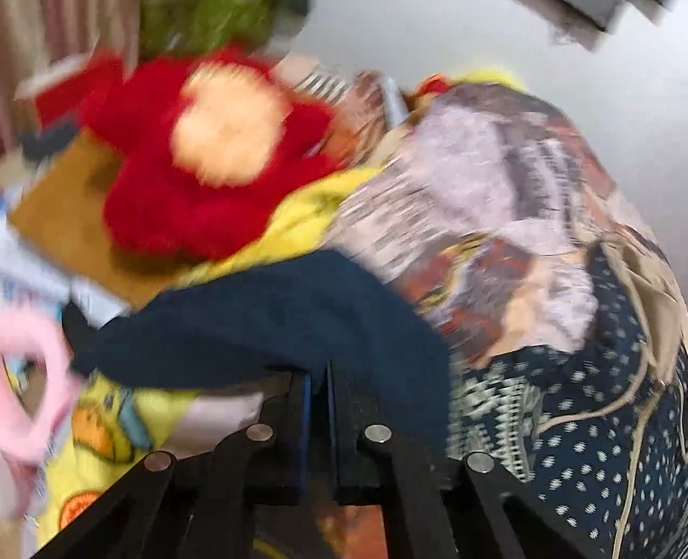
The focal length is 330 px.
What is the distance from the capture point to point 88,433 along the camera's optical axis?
0.13 metres

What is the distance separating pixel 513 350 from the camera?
263 millimetres

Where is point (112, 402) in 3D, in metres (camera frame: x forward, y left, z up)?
(0.137, 0.125, -0.067)

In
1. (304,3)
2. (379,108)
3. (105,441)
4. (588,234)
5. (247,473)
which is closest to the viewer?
(247,473)

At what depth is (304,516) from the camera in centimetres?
12.9

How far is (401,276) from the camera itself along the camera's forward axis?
0.849 feet

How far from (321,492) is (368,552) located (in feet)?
0.20

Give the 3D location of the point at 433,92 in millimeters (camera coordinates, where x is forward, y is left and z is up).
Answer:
(468, -152, 309)

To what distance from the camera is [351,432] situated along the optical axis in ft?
0.25

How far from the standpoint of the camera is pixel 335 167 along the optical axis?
1.227ft

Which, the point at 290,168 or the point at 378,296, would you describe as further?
the point at 290,168

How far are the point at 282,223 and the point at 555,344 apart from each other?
301 mm

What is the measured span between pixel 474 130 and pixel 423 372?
397 mm

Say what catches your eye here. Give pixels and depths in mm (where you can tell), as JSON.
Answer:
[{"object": "pink ring cushion", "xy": [19, 369]}, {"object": "red plush toy", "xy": [206, 154], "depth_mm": 265}]

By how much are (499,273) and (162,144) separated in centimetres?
34.0

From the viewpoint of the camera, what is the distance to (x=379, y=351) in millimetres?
163

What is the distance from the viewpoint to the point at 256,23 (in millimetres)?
1012

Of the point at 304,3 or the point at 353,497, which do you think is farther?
the point at 304,3
